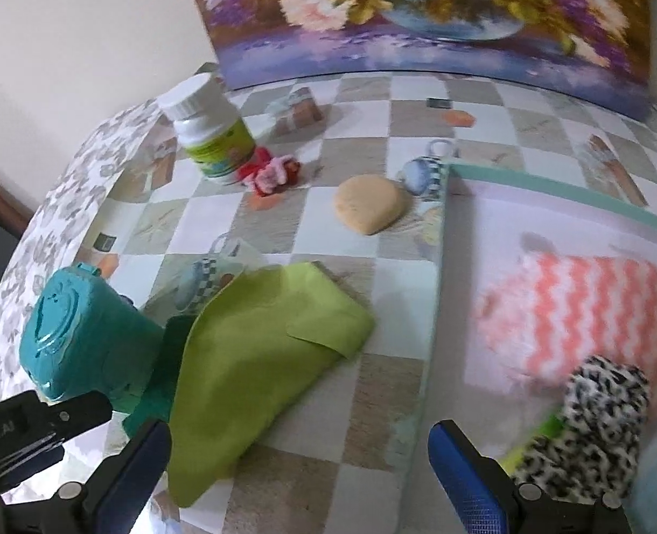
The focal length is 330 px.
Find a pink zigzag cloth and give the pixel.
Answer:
(582, 308)

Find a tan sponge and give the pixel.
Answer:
[369,206]

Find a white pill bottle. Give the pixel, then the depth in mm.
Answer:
[213,130], 245 mm

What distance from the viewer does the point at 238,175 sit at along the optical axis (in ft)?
0.920

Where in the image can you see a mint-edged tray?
(436, 358)

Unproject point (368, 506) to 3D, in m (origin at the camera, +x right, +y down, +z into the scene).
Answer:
(0.025, 0.126, 0.142)

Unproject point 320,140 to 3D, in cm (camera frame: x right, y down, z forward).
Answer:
(-0.5, -12.2, 30.2)

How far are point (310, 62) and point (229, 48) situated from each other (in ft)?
0.371

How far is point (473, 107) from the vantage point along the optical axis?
0.290m

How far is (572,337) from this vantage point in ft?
0.430

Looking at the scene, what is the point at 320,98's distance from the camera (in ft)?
1.139

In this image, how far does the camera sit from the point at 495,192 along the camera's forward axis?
0.717 feet

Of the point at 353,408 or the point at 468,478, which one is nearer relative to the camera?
the point at 468,478

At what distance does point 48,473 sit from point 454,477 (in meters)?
0.336

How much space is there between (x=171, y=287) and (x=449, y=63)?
0.392m

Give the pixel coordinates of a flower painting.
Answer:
[426, 17]

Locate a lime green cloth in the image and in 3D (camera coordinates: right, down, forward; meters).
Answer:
[259,356], at (-0.038, 0.049, 0.174)

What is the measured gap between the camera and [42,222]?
15.90 inches

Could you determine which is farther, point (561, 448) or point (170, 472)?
point (170, 472)

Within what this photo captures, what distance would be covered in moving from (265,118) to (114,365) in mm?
301

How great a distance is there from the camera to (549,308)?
0.140m

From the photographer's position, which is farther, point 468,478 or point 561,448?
point 561,448

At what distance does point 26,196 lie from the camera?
875mm
